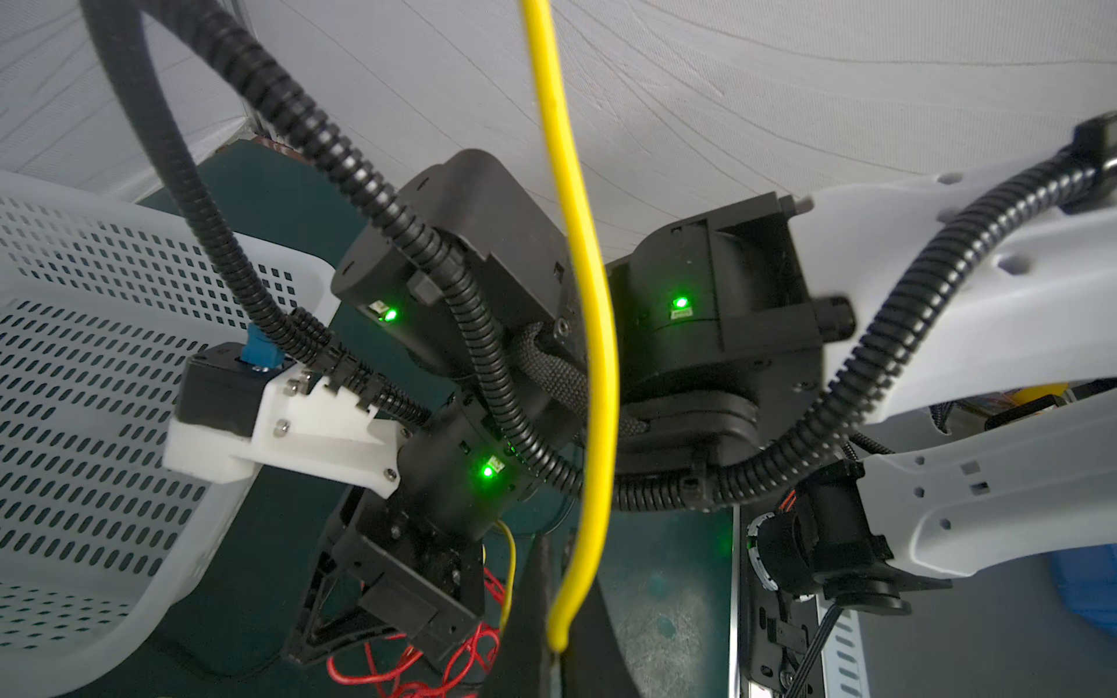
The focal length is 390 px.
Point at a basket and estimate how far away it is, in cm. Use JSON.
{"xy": [114, 296], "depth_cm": 35.5}
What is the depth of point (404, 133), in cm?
52.9
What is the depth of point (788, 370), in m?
0.109
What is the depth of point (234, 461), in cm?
15.6
